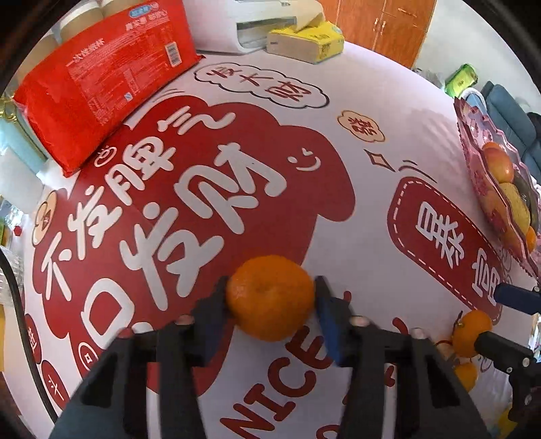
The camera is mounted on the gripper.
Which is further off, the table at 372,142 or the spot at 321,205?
That would be the table at 372,142.
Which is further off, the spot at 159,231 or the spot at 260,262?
That would be the spot at 159,231.
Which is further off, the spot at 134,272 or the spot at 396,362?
That would be the spot at 134,272.
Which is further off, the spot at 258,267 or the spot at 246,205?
That would be the spot at 246,205.
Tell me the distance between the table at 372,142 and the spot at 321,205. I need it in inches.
They're about 4.1 inches apart.
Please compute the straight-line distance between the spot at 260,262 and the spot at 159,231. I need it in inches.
Just about 3.5 inches.
